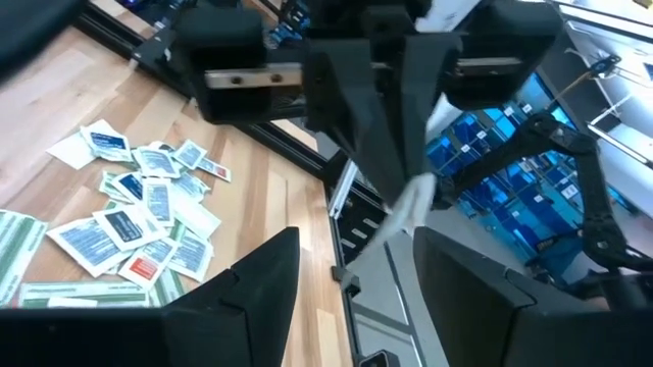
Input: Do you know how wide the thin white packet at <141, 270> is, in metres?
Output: 0.03 m
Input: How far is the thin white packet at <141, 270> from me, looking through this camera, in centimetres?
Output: 31 cm
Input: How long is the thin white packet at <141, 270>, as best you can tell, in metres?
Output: 0.06 m
